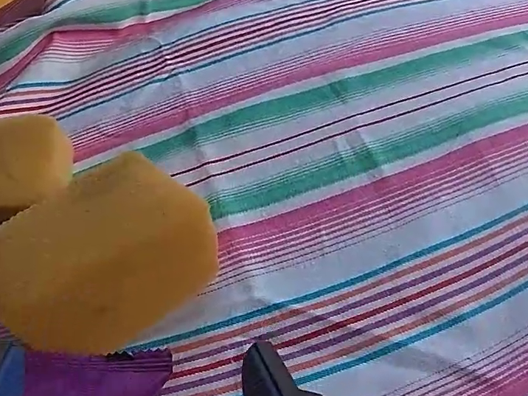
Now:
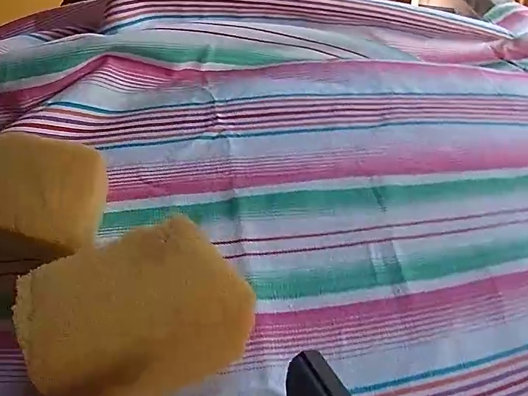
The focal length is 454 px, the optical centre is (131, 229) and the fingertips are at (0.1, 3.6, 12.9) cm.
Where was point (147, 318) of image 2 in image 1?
[99, 247]
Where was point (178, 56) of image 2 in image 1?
[118, 14]
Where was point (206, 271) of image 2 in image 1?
[151, 194]
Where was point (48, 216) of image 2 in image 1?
[14, 186]
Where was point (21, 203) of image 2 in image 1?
out of view
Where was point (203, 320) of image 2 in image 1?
[157, 239]
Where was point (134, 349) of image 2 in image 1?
[90, 280]
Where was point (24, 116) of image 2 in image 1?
out of view
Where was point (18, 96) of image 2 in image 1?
out of view
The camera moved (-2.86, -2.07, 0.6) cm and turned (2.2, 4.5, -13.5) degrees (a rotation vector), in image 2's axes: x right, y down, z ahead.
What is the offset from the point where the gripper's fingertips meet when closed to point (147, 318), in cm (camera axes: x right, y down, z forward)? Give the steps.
Same point in image 1: (99, 247)
Lens distortion: small
Without the rotation = (99, 247) rotated by (-2.2, -4.5, 13.5) degrees = (58, 252)
Parallax in x = 58 - 147 = -89 px
Pixels from centre = 58 - 131 = -73 px
Depth = (focal length * move right - pixels from centre * move ahead) / parallax = (454 * (-2.86) - (-73) * 0.6) / (-89) = (-1298.44 - (-43.8)) / (-89) = -1254.64 / (-89) = 14.1 cm
Right of the camera = (x - centre x) * depth / focal length = (147 - 131) * 14.1 / 454 = 0.5 cm
Down from the camera = (y - centre y) * depth / focal length = (318 - 229) * 14.1 / 454 = 2.8 cm
Offset = (right, down, depth) - fingertips = (0.5, 2.8, 14.1) - (0.1, 3.6, 12.9) = (0.4, -0.8, 1.2) cm
Between the fingers? maybe
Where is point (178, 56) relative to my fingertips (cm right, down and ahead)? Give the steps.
Same point in image 1: (118, 14)
Lens distortion: noticeable, but triangulation still works here
Without the rotation = (118, 14) rotated by (-2.2, -4.5, 13.5) degrees = (131, 33)
Parallax in x = 131 - 178 = -47 px
Pixels from centre = 131 - 131 = 0 px
Depth = (focal length * move right - pixels from centre * move ahead) / parallax = (454 * (-2.86) - 0 * 0.6) / (-47) = (-1298.44 - 0) / (-47) = -1298.44 / (-47) = 27.6 cm
Right of the camera: about 3.0 cm
Down from the camera: about -11.2 cm
Offset = (right, down, depth) - fingertips = (3.0, -11.2, 27.6) - (0.1, 3.6, 12.9) = (2.9, -14.8, 14.7) cm
Between the fingers? no
